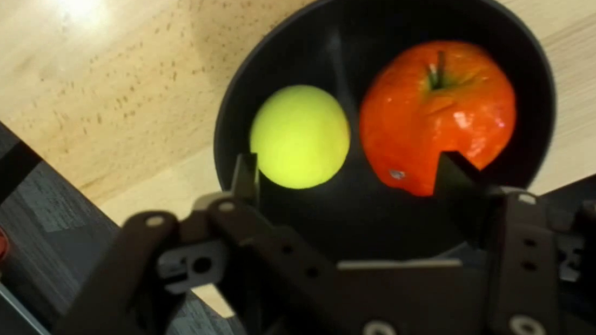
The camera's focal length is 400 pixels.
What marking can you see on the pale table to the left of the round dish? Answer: Small brown specks
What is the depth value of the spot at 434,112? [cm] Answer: about 18.0 cm
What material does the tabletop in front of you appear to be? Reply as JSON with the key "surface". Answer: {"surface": "wood"}
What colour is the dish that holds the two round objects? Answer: Black
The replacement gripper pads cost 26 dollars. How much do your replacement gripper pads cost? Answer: 26 dollars
